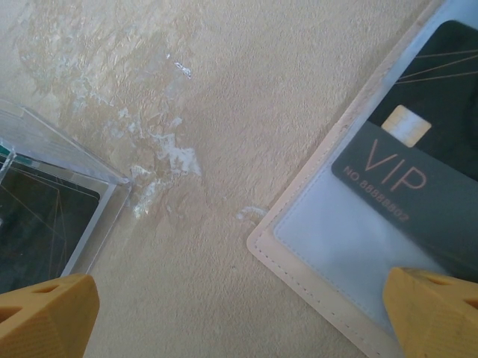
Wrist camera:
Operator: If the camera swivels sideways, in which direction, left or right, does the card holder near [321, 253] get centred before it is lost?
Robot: Right.
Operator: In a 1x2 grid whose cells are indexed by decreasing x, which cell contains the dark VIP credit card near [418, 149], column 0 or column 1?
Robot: Column 0.
